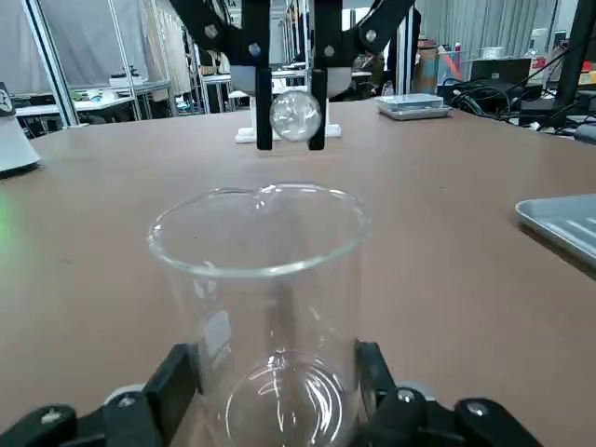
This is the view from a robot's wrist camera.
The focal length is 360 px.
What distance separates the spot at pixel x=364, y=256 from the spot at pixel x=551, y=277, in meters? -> 0.129 meters
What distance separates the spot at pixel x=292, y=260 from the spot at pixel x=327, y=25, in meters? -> 0.141 meters
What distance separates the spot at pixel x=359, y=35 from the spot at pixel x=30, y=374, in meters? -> 0.268 meters
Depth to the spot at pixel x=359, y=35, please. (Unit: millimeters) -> 211 millimeters
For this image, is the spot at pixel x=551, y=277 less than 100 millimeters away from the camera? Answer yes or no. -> no
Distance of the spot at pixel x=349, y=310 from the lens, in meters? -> 0.216 meters
